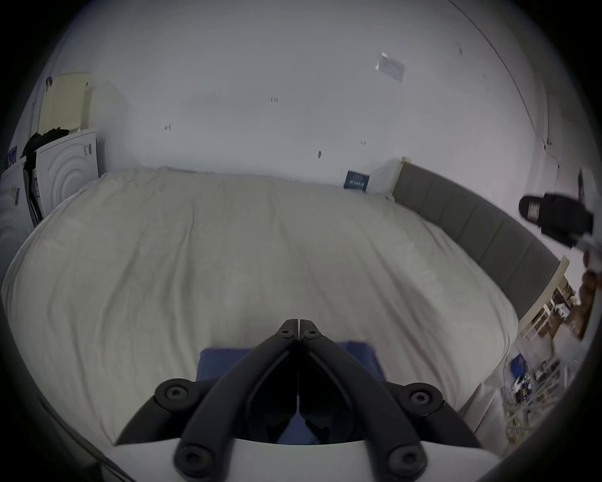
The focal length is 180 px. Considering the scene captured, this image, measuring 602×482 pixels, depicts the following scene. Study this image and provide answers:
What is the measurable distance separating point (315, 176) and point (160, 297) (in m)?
1.087

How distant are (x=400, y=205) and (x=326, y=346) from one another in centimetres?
119.6

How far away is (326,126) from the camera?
0.945m

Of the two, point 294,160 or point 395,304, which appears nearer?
point 395,304

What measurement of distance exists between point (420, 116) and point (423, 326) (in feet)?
4.742

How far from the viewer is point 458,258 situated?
559 mm

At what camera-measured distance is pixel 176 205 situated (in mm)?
468

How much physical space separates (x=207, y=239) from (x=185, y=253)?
64 mm

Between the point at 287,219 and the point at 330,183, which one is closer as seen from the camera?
the point at 287,219

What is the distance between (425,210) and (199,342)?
3.676 ft

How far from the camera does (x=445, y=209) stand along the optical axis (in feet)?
2.359

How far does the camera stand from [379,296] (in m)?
0.350

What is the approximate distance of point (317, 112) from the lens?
0.887 meters

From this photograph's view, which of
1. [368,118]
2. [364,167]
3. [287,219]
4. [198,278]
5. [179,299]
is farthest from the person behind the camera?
[364,167]

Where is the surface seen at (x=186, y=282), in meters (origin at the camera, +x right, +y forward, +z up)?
(-0.200, 0.266, -0.071)

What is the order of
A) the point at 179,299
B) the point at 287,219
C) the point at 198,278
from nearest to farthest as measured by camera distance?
1. the point at 179,299
2. the point at 198,278
3. the point at 287,219

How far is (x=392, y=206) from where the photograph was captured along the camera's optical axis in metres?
0.962

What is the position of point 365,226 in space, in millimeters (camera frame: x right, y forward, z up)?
(234, 623, 57)

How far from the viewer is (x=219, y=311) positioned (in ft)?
0.805

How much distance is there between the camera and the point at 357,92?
0.830 m

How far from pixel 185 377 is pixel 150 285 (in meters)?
0.176

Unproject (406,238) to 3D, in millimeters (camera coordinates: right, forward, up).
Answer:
(404, 609, 11)

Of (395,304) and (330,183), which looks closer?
(395,304)
